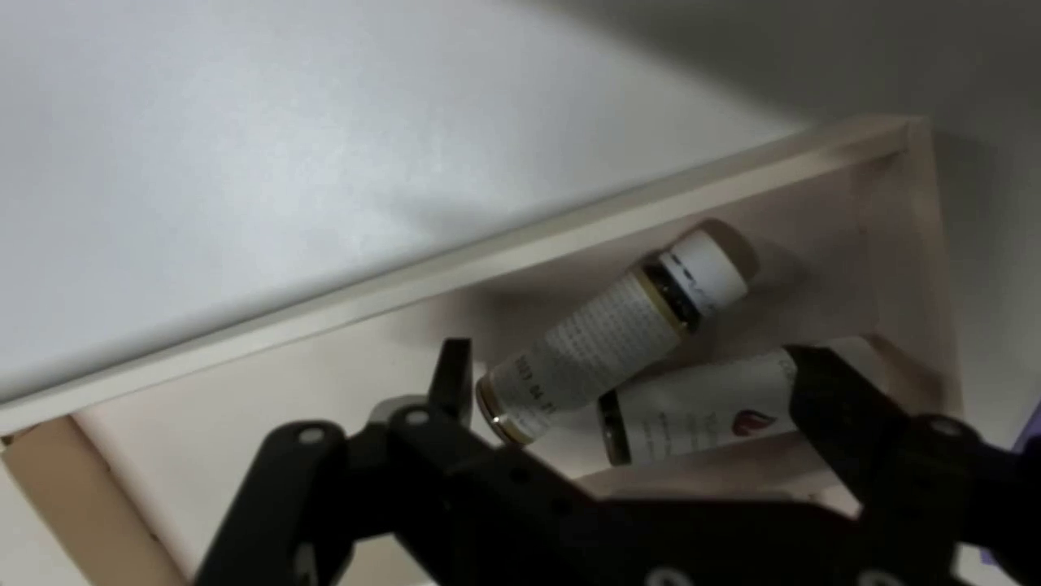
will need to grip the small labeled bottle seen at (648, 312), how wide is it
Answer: 0.9 inches
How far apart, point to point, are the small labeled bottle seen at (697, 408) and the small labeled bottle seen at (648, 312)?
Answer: 1.3 inches
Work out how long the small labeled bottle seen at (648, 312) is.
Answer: 3.6 inches
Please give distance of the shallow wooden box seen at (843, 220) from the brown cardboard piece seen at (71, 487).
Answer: 9.4 inches
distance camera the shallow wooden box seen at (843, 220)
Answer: 6.7 inches
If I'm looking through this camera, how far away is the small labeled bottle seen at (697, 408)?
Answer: 6.6 inches
